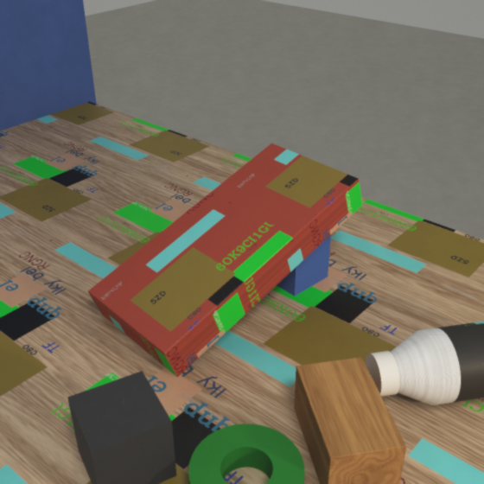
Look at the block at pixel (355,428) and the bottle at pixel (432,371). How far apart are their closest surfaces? 0.8 centimeters
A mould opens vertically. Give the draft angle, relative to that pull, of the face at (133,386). 90 deg
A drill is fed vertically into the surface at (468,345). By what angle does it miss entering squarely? 21 deg
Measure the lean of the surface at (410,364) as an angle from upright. 48 deg
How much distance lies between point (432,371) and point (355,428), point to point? 7.7 centimeters
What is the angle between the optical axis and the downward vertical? 58 deg
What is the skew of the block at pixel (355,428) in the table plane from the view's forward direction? 10 deg
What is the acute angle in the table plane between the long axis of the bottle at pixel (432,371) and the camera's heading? 79 deg
